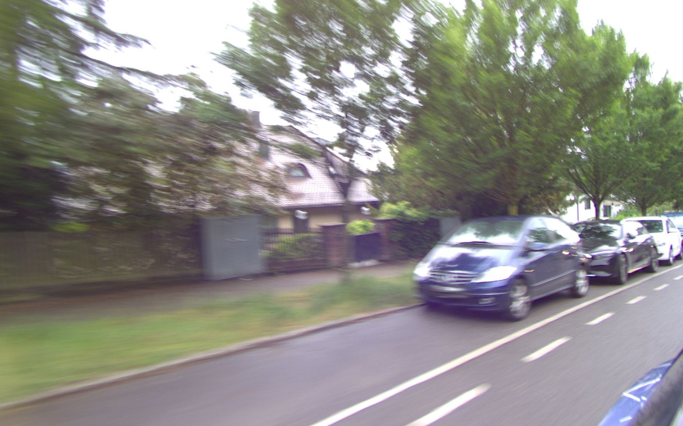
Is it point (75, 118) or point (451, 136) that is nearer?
point (75, 118)

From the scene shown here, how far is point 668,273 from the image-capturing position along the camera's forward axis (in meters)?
9.86

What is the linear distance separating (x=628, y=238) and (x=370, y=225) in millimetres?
8208

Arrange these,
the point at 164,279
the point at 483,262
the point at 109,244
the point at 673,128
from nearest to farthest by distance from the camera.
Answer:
the point at 483,262
the point at 109,244
the point at 164,279
the point at 673,128

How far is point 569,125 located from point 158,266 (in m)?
11.4

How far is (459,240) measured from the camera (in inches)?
268

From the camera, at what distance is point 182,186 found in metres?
10.1

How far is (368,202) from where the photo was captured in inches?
728

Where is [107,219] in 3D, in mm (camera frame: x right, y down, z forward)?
(-5017, 134, 7905)

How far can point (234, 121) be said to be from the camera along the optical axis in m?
6.68

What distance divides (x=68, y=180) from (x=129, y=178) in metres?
1.20

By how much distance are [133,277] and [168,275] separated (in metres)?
0.72

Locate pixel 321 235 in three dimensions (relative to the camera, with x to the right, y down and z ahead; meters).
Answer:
(-0.59, 0.65, 11.05)

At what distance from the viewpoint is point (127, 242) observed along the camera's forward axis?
920 centimetres

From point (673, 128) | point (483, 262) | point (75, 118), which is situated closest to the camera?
point (483, 262)

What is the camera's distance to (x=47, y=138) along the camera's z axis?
22.6 feet

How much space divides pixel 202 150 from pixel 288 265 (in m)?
3.81

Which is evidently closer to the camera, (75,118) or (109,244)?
(75,118)

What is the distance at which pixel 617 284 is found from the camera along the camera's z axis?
8431mm

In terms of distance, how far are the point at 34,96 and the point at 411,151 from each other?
31.0 ft

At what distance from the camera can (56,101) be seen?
685 cm

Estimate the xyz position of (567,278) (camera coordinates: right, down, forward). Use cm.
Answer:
(409, 114, 678)

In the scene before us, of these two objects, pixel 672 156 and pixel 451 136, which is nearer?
pixel 451 136
